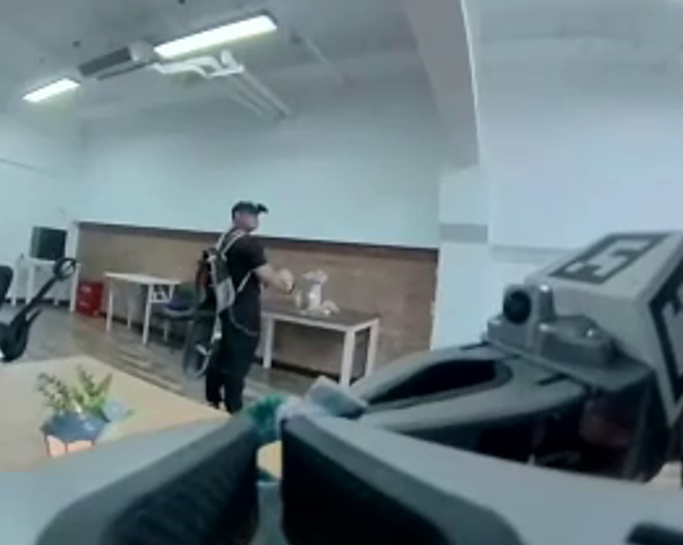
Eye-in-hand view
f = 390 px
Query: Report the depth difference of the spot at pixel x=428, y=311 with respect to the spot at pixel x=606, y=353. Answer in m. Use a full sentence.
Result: Subtracting the depth of the spot at pixel x=606, y=353 from that of the spot at pixel x=428, y=311 gives 3.57 metres.
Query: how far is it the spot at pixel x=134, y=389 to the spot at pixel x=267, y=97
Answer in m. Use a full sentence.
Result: The distance separating the spot at pixel x=134, y=389 and the spot at pixel x=267, y=97 is roughly 3.35 metres.
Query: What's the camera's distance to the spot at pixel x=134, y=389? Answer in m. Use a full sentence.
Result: The spot at pixel x=134, y=389 has a depth from the camera of 0.98 metres.
